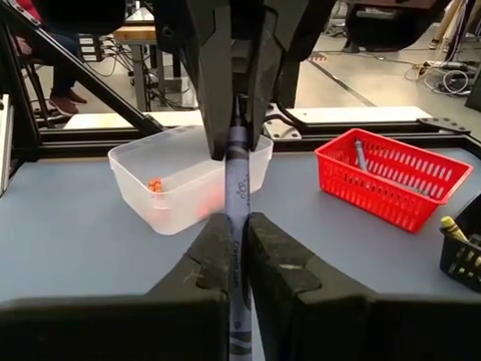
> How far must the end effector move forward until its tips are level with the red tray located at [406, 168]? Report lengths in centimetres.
32 centimetres
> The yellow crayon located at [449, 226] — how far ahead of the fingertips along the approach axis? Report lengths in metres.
0.16 metres
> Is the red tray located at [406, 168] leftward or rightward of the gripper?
Right
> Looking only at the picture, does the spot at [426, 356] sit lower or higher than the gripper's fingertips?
Lower
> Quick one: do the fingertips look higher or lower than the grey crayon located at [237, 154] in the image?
Lower
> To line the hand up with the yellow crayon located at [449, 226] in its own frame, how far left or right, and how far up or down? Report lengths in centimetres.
21 centimetres right, then 9 centimetres down
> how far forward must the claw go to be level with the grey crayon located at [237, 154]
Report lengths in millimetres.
10 millimetres
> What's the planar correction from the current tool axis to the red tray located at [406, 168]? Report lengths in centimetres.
26 centimetres right, then 9 centimetres down
